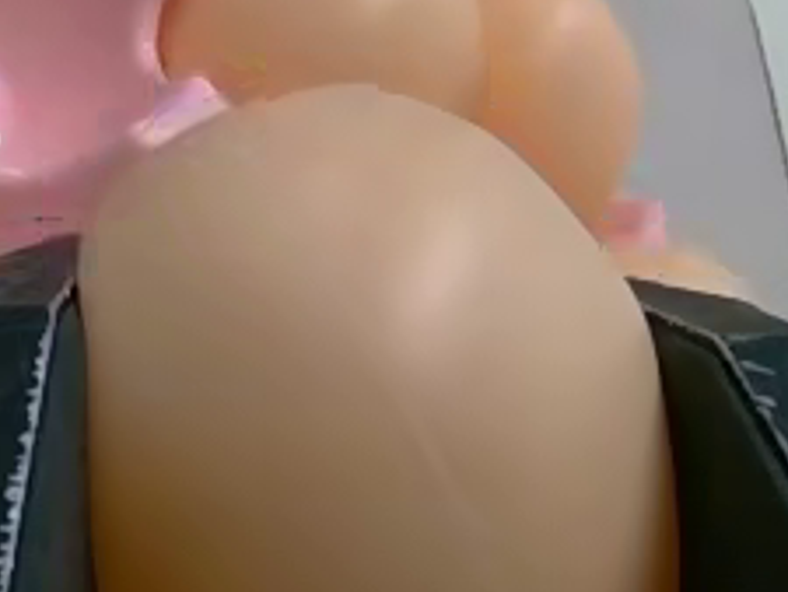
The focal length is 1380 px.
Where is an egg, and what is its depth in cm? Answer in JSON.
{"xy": [379, 457], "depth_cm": 7.6}
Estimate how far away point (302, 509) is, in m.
0.076
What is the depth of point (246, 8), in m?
0.185
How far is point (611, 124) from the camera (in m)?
0.216
